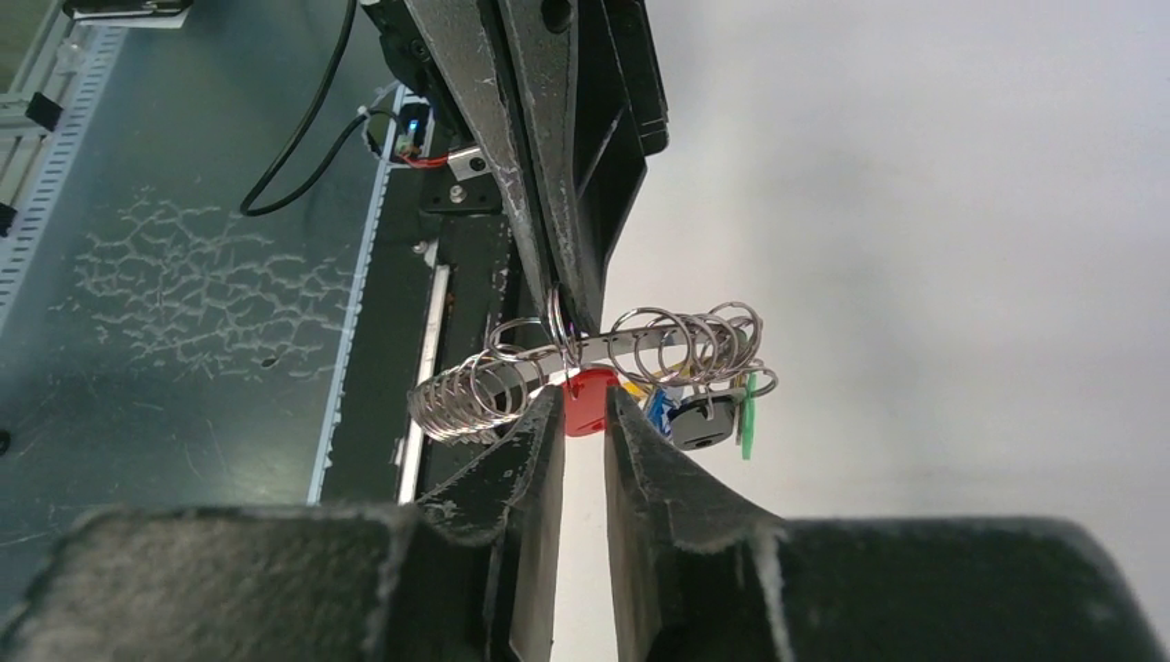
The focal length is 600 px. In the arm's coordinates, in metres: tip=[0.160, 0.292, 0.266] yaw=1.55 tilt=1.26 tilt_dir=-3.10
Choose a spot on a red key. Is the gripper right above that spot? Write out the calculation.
Red key: pixel (587, 386)
Where the gripper would land: (594, 414)
Gap right in the picture ≈ -0.001 m
Gap up in the picture ≈ 0.007 m
Picture right, in the arm's axes = (cos(yaw), sin(yaw)) = (cos(1.55), sin(1.55)) = (0.021, 1.000)
Picture up, in the arm's axes = (-sin(yaw), cos(yaw)) = (-1.000, 0.021)
Move = gap right × picture right + gap up × picture up = -0.001 × (0.021, 1.000) + 0.007 × (-1.000, 0.021) = (-0.007, -0.001) m
New position = tip + move = (0.160, 0.292) + (-0.007, -0.001) = (0.153, 0.291) m
Distance to move = √((-0.007)² + (-0.001)²) = 0.007 m
Lined up (within 0.02 m)? 0.007 < 0.02, so yes
